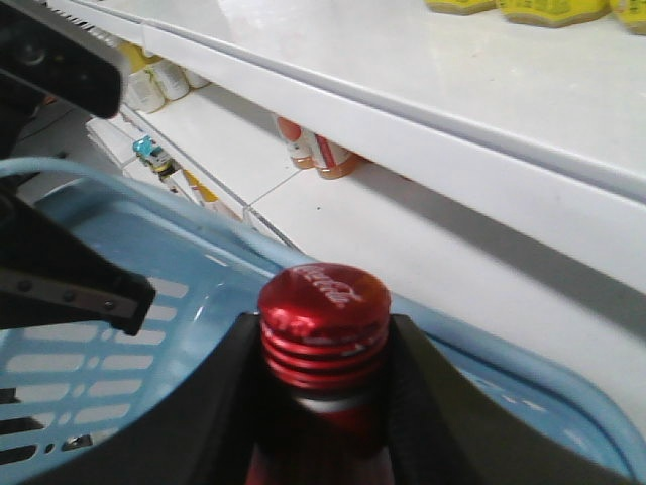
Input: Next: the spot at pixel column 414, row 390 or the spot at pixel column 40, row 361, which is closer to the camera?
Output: the spot at pixel column 414, row 390
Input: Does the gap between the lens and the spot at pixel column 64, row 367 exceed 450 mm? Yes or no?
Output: no
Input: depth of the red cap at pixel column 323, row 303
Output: about 98 mm
